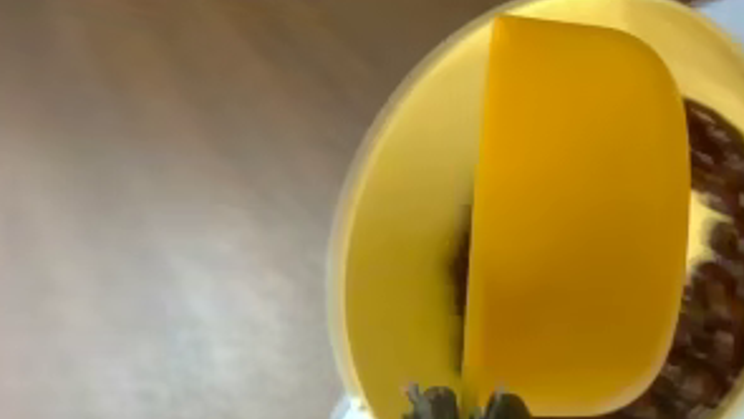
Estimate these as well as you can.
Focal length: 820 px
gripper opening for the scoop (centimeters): 3.1
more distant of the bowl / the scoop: bowl
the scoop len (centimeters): 5.8
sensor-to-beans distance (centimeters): 18.7
